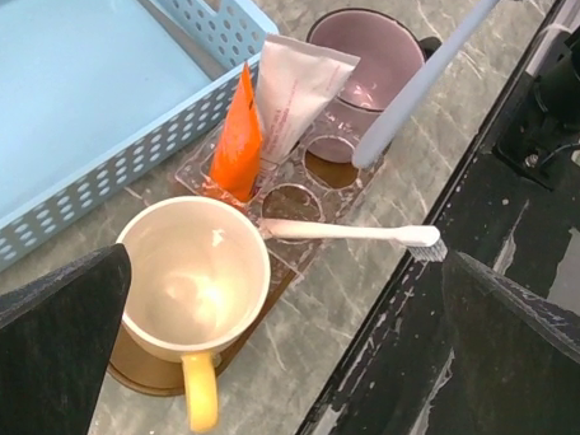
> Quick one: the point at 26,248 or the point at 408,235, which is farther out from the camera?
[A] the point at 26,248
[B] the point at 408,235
[A] the point at 26,248
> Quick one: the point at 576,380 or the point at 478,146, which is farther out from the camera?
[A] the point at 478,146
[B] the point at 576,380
[A] the point at 478,146
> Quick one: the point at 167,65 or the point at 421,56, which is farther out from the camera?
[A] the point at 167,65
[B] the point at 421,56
[A] the point at 167,65
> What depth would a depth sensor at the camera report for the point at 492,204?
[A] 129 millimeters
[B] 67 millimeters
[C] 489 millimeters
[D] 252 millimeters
[C] 489 millimeters
